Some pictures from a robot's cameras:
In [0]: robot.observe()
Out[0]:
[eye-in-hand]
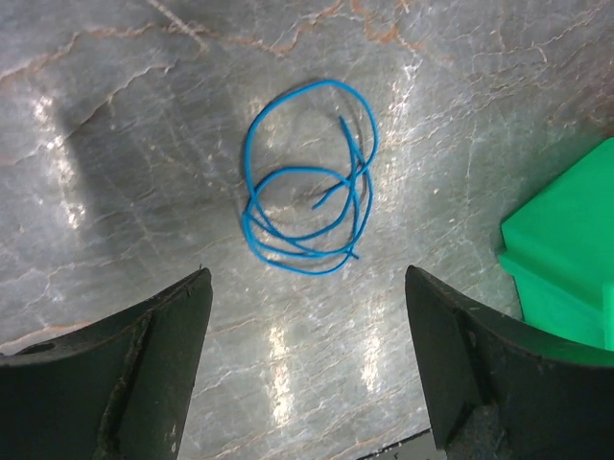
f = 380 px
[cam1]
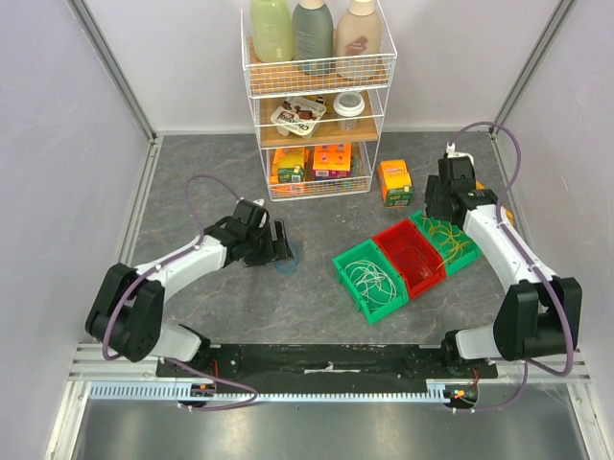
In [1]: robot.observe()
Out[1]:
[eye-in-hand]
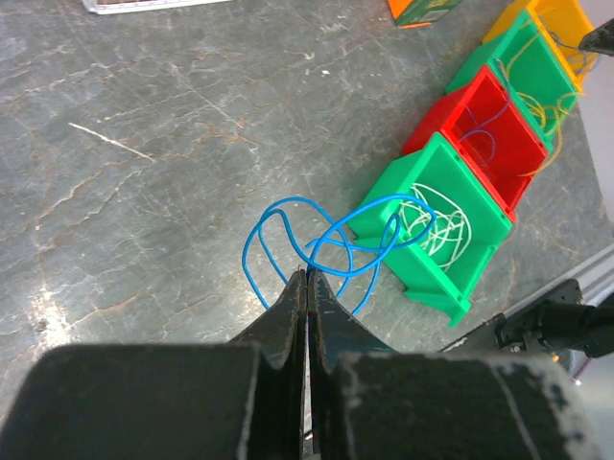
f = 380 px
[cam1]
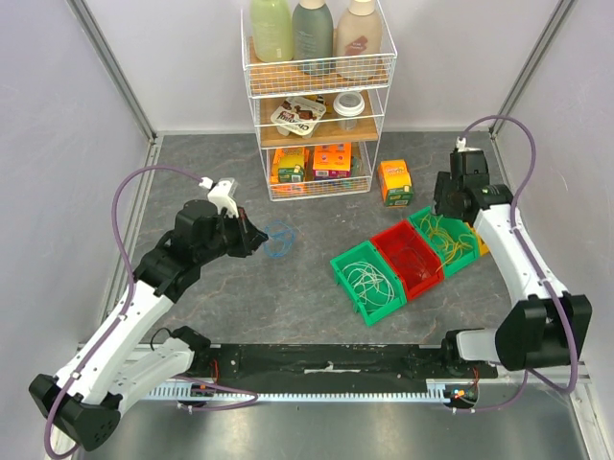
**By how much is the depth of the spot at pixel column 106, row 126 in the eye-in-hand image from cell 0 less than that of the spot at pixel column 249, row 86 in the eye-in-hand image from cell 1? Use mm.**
237

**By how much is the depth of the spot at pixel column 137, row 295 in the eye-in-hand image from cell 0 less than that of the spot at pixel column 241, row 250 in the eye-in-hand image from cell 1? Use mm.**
188

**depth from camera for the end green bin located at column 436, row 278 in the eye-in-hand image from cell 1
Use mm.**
359

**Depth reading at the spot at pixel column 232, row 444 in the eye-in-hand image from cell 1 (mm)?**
29

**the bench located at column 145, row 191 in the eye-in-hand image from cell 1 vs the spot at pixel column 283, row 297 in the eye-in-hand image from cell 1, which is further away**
bench located at column 145, row 191 in the eye-in-hand image from cell 1

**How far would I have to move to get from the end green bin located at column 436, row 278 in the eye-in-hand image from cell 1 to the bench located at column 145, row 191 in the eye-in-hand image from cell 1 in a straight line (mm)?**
277

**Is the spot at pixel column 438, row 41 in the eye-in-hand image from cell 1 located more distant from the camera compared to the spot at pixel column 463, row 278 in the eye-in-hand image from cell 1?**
Yes.

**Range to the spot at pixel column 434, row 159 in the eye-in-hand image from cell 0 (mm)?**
202

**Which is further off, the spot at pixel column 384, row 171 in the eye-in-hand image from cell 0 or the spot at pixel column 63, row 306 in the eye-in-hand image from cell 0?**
spot at pixel column 384, row 171 in the eye-in-hand image from cell 0

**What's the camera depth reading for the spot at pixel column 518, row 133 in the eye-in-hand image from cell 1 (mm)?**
459

